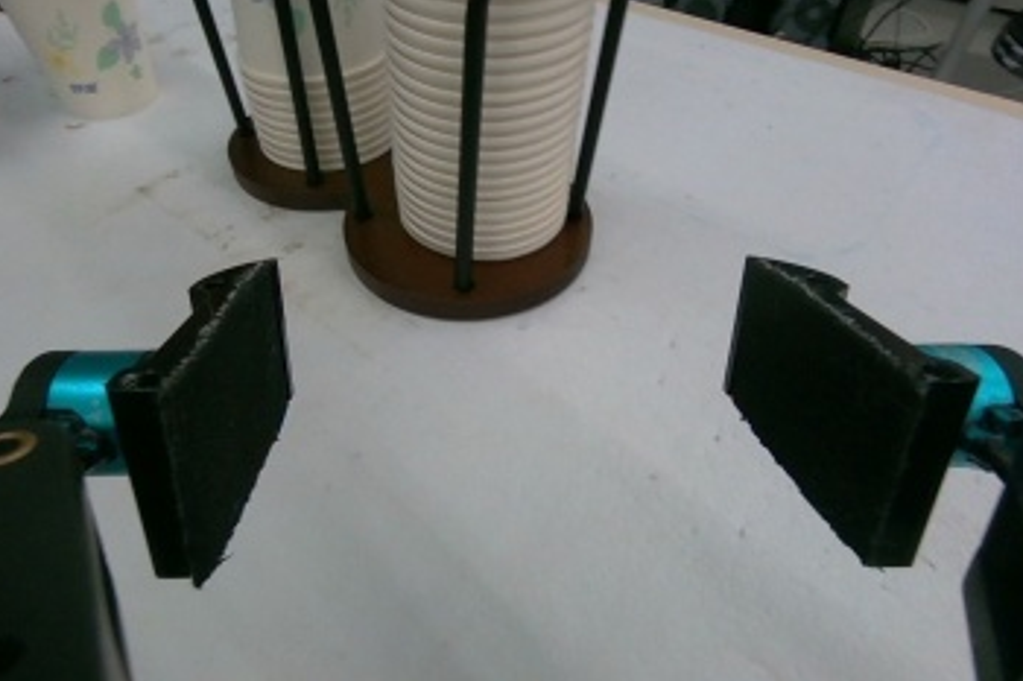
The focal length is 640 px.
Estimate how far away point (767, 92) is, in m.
0.374
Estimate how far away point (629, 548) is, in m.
0.181
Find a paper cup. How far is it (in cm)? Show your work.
Pixel: (74, 18)
Opposite edges: (34, 55), (141, 28)
Span in the image = sqrt((141 - 34)^2 + (55 - 28)^2) = 110 px
Physical span: about 5.9 cm
Distance = focal length * physical span / span in the image = 640 * 5.9 / 110 = 34.3 cm
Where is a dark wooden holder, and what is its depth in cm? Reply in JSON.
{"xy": [401, 267], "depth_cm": 25.4}
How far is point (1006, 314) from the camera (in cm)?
24.3
